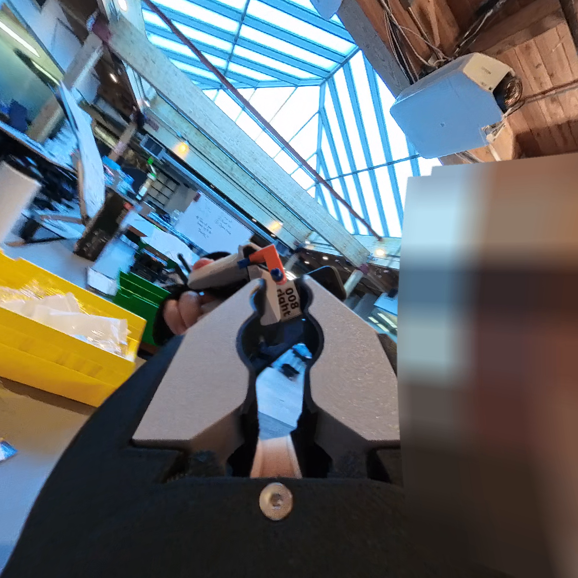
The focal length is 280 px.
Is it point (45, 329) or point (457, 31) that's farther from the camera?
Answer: point (457, 31)
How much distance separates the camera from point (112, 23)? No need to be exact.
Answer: 522 centimetres
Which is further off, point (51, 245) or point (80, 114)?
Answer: point (80, 114)
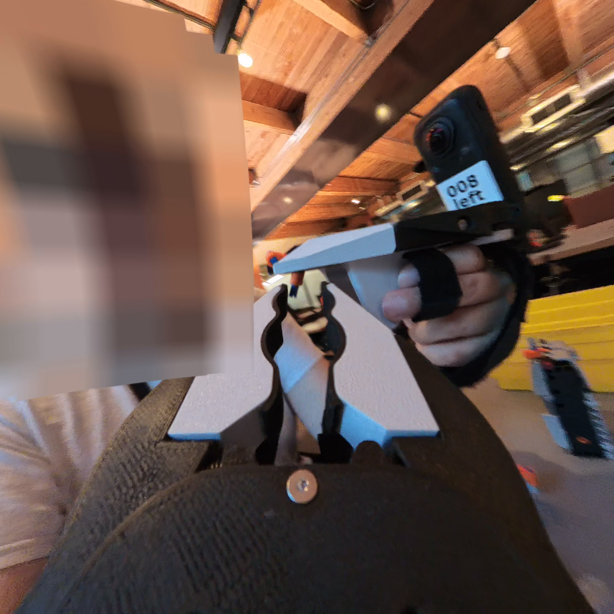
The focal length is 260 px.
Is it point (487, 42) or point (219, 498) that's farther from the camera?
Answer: point (487, 42)
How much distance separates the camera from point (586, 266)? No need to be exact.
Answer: 137 centimetres
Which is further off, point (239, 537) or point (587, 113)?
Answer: point (587, 113)
